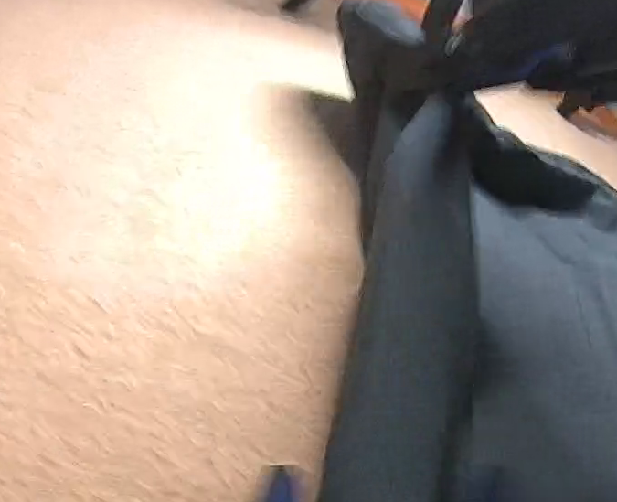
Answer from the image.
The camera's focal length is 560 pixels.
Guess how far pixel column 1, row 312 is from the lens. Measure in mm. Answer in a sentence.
The estimated depth of pixel column 1, row 312 from the camera is 119 mm.
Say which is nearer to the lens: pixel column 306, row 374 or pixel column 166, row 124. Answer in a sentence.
For pixel column 306, row 374 versus pixel column 166, row 124, closer to the camera is pixel column 306, row 374.
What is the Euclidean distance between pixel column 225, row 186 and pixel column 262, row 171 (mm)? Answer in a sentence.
The real-world distance between pixel column 225, row 186 and pixel column 262, row 171 is approximately 18 mm.
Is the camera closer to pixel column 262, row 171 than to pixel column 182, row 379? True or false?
False
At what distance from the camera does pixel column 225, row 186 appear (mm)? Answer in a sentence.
The picture puts pixel column 225, row 186 at a depth of 177 mm.
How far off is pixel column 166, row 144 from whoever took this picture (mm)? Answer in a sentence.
From the viewpoint of this photo, pixel column 166, row 144 is 181 mm away.
